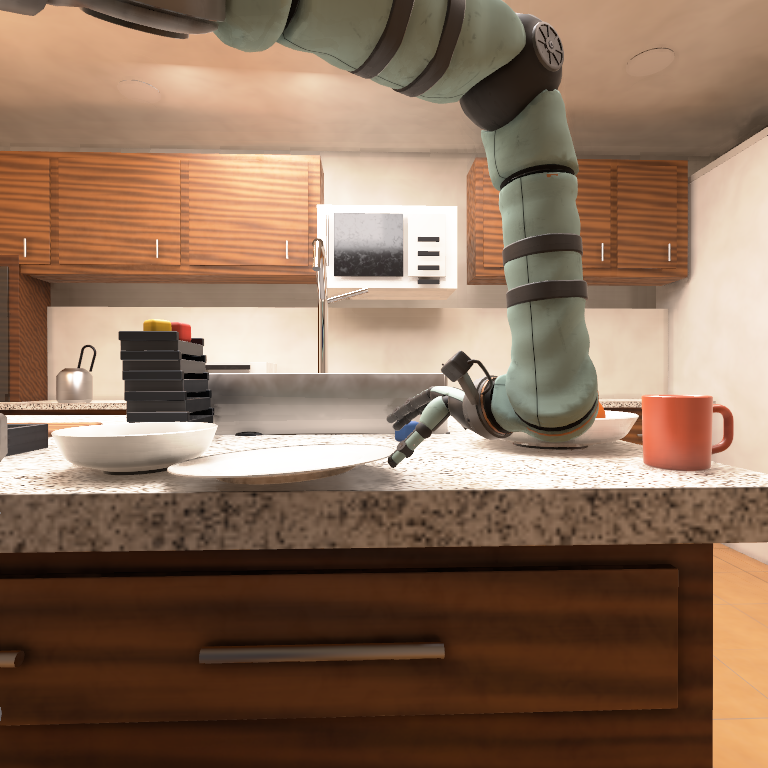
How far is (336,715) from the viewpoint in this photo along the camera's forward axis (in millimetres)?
543

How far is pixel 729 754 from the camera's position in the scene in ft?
4.536

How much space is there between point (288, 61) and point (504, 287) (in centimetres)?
228.3

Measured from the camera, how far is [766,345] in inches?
110.47

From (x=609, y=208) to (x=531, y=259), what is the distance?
3493mm

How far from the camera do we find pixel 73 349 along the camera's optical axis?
3.569 metres

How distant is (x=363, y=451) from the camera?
62.1 cm

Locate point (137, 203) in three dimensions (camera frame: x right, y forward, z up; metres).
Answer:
(-1.656, 3.297, 1.212)

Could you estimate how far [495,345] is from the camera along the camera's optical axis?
3.675 meters

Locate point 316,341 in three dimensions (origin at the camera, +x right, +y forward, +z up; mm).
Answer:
(-499, 3629, 314)

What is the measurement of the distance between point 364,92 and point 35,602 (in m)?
3.493

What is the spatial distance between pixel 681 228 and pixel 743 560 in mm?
2200

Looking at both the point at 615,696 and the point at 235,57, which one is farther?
the point at 235,57

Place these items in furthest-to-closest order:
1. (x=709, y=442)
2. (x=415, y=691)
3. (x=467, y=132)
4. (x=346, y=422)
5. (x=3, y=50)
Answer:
(x=467, y=132)
(x=3, y=50)
(x=346, y=422)
(x=709, y=442)
(x=415, y=691)

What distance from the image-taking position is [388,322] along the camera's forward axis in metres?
3.647

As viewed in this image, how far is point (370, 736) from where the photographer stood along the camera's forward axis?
558 millimetres

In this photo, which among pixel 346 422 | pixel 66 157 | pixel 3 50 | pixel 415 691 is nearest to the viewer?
pixel 415 691

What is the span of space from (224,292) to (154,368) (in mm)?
3436

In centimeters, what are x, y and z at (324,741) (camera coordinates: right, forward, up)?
(-6.7, 55.6, -40.5)

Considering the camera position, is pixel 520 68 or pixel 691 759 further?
pixel 691 759

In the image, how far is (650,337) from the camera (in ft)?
12.191

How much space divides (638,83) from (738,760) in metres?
3.545
